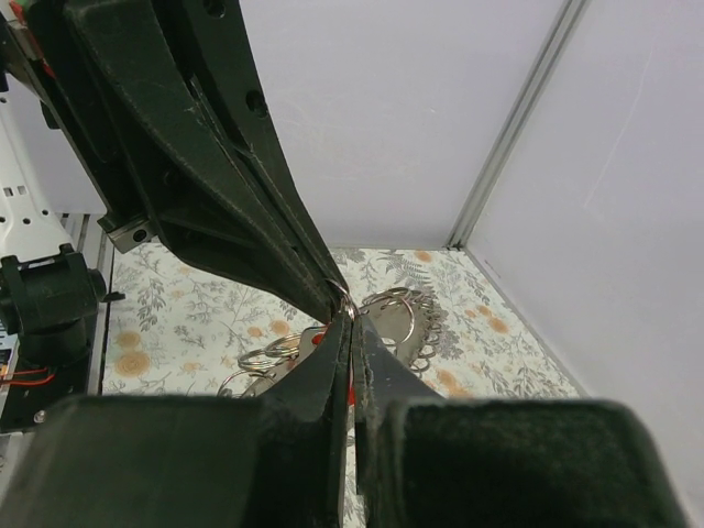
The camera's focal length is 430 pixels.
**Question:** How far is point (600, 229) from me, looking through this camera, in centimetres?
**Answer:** 71.6

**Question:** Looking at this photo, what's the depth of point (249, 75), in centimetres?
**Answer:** 15.0

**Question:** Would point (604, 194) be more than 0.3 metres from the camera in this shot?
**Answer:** Yes

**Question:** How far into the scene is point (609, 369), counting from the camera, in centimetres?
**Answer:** 70.1

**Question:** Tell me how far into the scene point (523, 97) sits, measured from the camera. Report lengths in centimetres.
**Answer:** 83.2

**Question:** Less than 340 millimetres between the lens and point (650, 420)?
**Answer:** No

